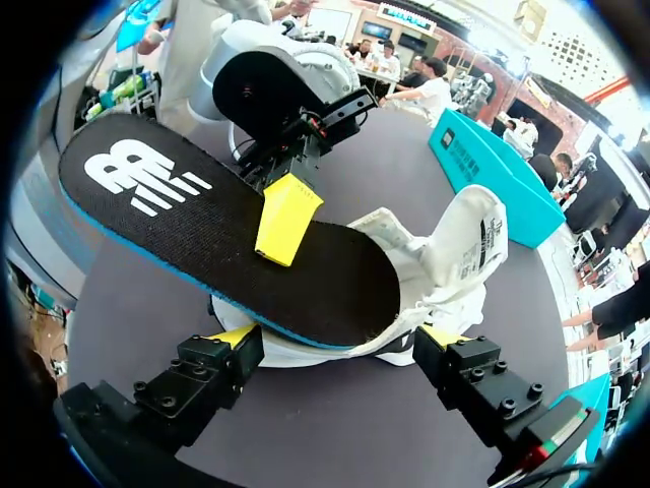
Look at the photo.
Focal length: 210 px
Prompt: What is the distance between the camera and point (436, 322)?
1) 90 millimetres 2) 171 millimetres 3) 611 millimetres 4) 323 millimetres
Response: 2

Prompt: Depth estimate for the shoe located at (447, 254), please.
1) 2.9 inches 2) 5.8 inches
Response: 2

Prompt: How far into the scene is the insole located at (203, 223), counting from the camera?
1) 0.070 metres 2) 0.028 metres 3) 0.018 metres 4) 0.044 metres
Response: 1

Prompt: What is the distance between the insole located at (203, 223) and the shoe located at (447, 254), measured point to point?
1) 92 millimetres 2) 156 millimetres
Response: 2

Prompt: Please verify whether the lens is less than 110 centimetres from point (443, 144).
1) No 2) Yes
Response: 2

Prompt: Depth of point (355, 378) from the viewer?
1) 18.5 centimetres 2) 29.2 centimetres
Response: 1

